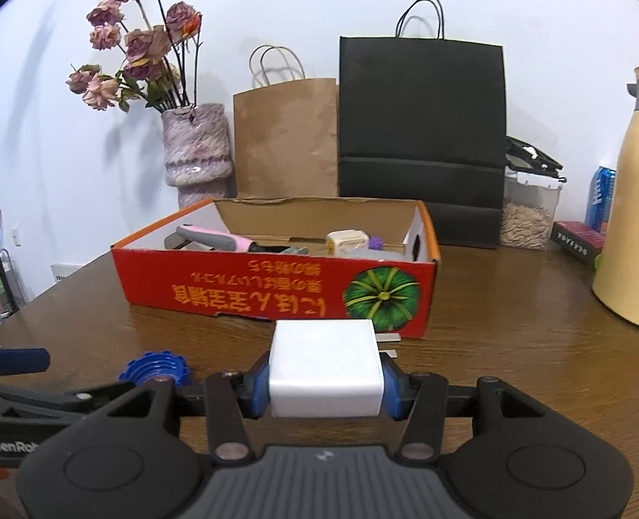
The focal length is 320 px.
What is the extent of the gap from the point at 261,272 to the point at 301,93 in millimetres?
372

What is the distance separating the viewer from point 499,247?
44.0cm

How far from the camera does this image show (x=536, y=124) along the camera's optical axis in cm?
44.2

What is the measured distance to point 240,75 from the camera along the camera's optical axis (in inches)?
21.28

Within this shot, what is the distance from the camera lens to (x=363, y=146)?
1.450 feet

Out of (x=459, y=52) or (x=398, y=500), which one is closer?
(x=398, y=500)

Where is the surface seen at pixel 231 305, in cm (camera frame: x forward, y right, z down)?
(27.5, -8.0, 4.1)

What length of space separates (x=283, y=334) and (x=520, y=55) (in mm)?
620

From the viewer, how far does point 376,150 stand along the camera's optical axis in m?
0.439

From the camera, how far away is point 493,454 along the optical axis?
47 millimetres

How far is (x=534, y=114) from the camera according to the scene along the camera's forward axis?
435mm

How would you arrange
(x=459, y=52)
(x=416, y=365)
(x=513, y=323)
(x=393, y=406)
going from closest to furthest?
1. (x=393, y=406)
2. (x=416, y=365)
3. (x=513, y=323)
4. (x=459, y=52)

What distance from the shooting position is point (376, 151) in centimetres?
43.9

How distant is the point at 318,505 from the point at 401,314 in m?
0.208

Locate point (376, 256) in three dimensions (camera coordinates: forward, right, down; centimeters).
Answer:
(31.3, 5.7, -0.3)

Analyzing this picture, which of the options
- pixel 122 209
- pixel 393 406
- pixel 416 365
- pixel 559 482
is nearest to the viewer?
pixel 559 482

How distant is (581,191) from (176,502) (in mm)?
711

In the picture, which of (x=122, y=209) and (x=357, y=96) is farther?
(x=122, y=209)

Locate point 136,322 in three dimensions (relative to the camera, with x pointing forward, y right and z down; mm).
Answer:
(283, -191, 62)

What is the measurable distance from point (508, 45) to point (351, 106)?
34.1cm

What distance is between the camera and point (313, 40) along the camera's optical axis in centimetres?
48.6

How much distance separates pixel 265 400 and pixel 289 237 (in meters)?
0.390

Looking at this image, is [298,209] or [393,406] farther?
[298,209]
